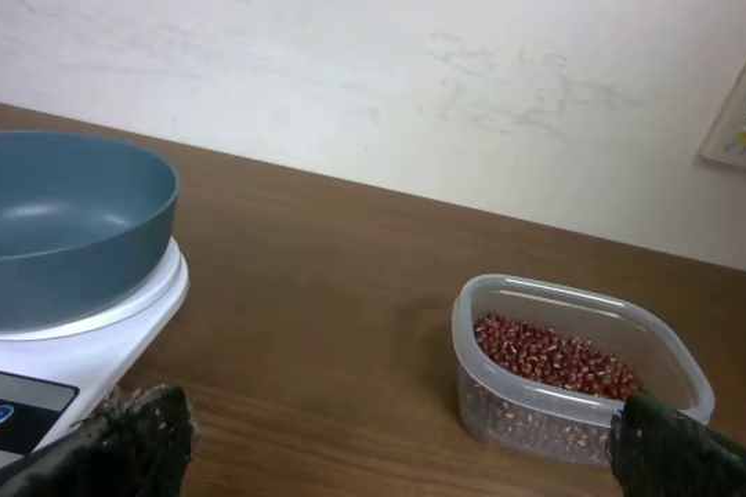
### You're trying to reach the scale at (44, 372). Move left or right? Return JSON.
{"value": "left"}

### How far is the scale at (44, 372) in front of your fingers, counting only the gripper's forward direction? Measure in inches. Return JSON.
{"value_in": 4.9}

